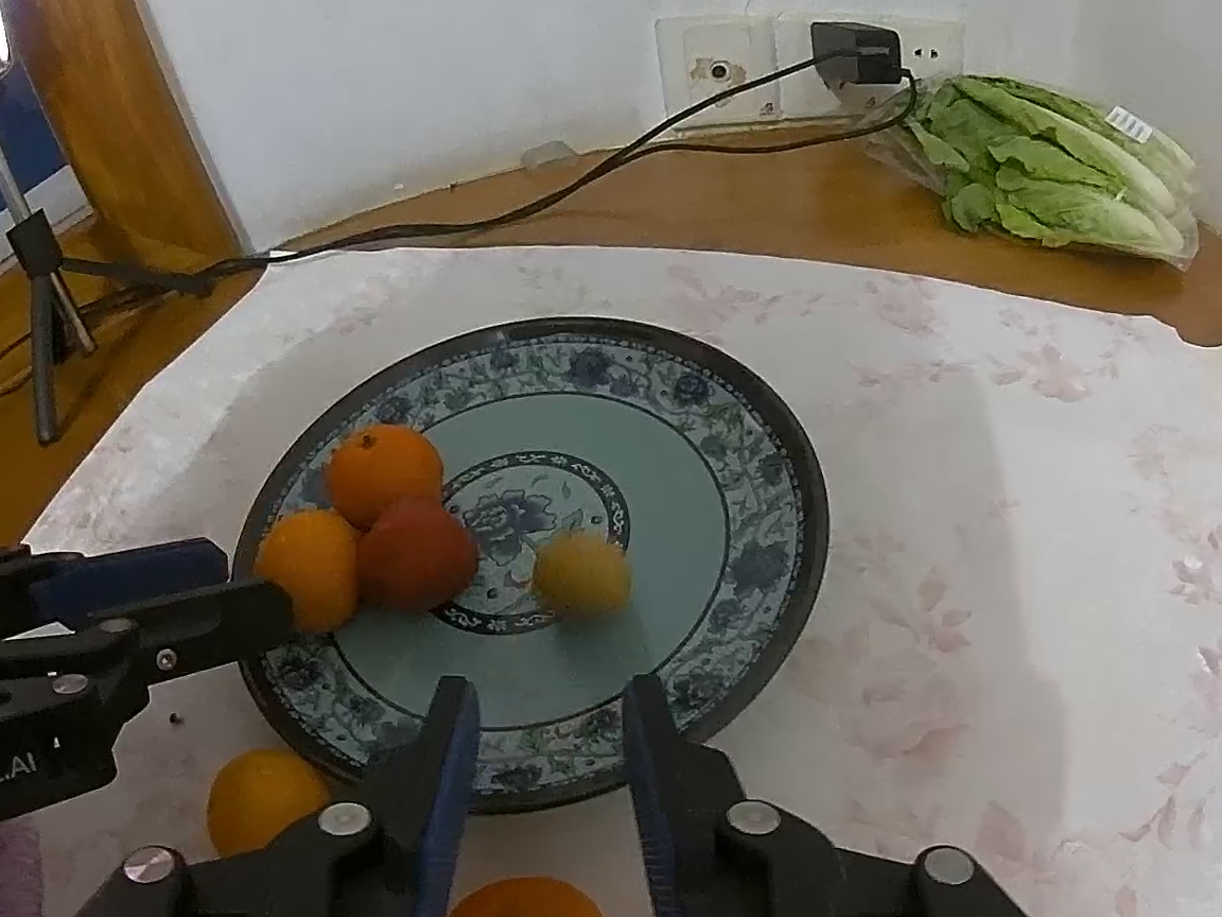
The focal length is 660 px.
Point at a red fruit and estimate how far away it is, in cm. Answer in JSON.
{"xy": [420, 558], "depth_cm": 16.7}
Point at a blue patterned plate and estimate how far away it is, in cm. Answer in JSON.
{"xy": [632, 430], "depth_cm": 21.1}
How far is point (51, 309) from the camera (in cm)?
32.7
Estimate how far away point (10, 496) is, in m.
0.307
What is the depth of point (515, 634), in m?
0.172
